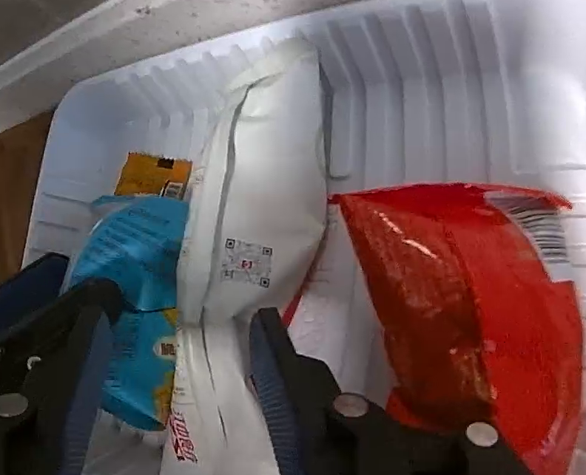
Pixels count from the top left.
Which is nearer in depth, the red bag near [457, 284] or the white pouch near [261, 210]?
The red bag.
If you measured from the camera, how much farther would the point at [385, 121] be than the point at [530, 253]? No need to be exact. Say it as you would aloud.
Six centimetres.
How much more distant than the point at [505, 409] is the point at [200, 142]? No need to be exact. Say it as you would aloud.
Twelve centimetres.
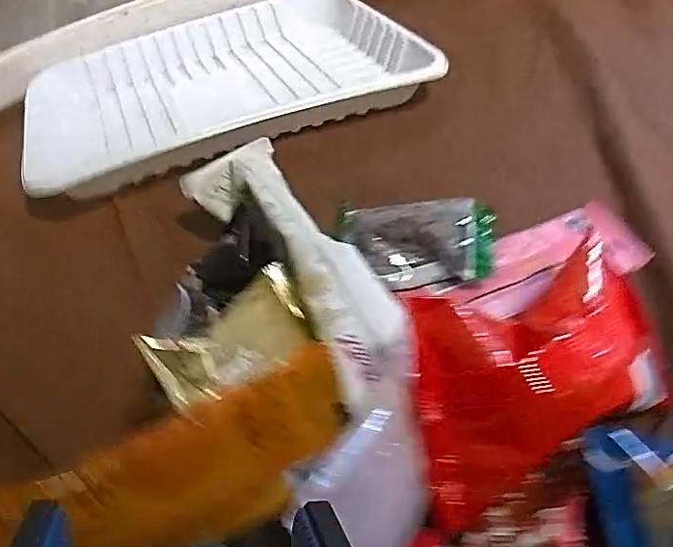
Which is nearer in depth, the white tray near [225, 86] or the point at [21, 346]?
The point at [21, 346].
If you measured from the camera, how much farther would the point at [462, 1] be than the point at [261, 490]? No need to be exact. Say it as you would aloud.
Thirty-five centimetres.
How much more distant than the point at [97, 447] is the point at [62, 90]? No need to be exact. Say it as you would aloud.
Twenty-two centimetres.
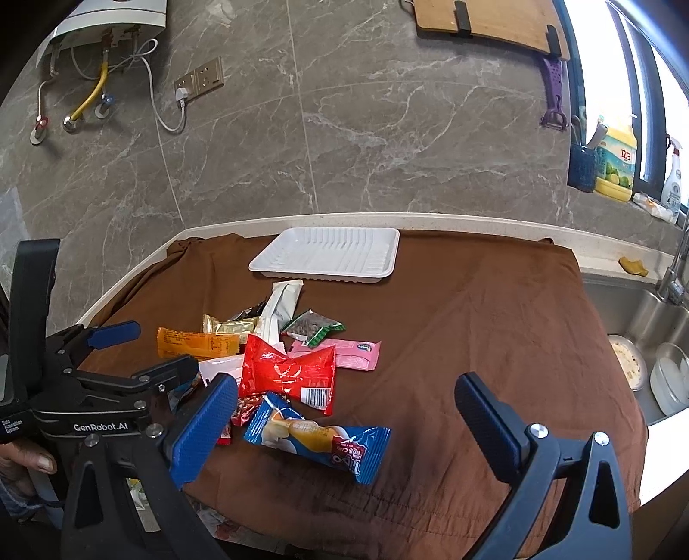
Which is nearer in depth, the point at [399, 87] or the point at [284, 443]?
The point at [284, 443].
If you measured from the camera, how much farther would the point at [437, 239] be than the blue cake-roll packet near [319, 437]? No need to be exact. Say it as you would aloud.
Thirty-four centimetres.
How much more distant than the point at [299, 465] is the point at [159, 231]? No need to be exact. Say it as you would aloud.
Forty centimetres.
